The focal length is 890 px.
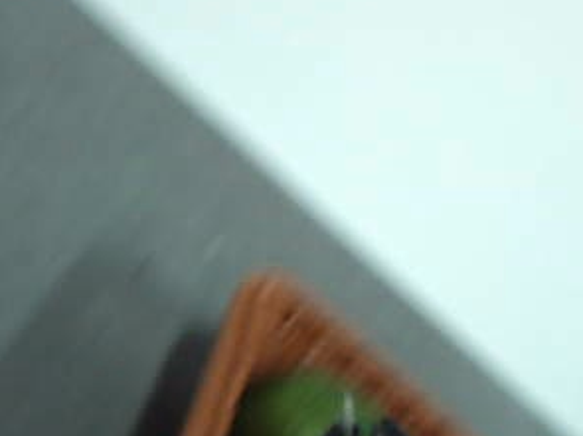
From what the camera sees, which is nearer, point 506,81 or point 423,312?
point 506,81

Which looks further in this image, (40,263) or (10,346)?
(40,263)

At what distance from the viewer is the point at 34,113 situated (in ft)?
1.741

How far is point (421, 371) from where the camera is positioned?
667mm

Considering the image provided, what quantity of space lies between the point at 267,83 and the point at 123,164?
0.667ft

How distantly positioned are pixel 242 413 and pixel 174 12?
0.441m

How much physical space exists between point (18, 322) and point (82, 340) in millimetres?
31

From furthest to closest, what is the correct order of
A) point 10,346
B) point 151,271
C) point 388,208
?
1. point 388,208
2. point 151,271
3. point 10,346

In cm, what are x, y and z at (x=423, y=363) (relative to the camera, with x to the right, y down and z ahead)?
(10.2, 11.3, 68.1)

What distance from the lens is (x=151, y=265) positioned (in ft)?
1.616

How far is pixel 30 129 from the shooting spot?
1.679ft

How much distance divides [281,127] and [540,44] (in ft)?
0.717

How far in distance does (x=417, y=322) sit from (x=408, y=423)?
0.312 metres

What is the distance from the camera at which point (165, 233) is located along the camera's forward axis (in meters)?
0.532

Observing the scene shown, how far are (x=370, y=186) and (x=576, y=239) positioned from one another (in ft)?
0.595

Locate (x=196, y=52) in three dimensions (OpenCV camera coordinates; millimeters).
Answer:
(-75, -133, 732)

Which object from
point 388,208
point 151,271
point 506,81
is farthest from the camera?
point 388,208

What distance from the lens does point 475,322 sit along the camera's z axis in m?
0.783

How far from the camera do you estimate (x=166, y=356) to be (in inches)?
17.21

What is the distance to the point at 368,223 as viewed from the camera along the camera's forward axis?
0.764m

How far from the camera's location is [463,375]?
2.387ft

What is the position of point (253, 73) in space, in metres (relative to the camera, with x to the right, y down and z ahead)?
(-0.030, -0.117, 0.732)
